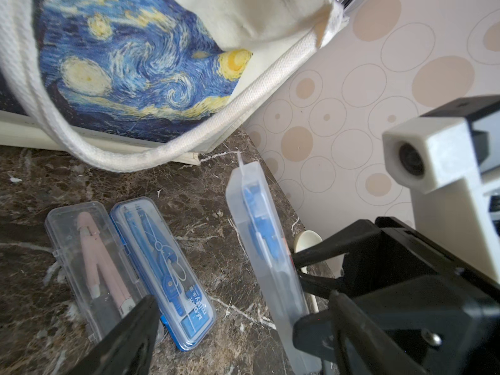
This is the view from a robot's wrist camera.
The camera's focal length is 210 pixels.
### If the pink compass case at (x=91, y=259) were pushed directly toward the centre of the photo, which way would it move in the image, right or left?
right

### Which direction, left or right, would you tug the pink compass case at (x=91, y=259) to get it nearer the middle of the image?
right

